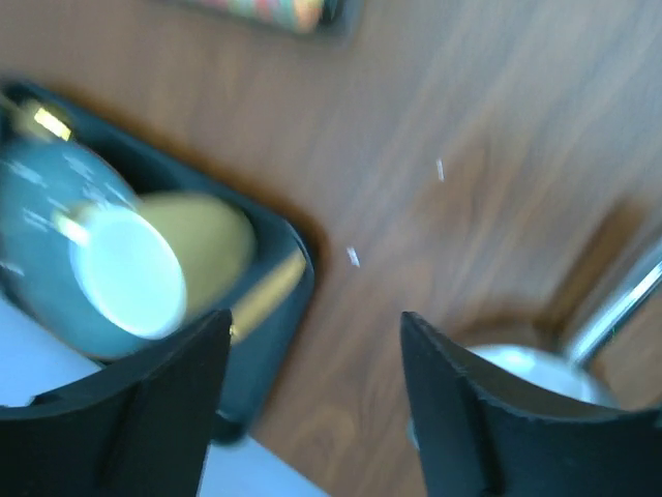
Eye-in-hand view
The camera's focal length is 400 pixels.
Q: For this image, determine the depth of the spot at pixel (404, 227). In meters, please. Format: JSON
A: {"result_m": 0.285}
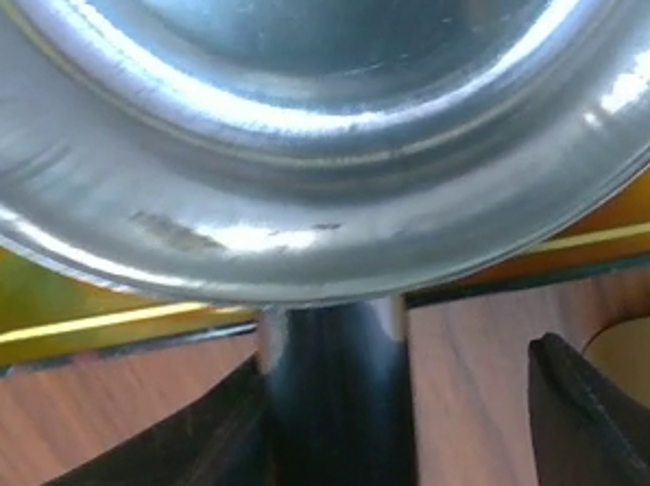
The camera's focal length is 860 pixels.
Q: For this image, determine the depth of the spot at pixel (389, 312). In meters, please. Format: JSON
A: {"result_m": 0.108}
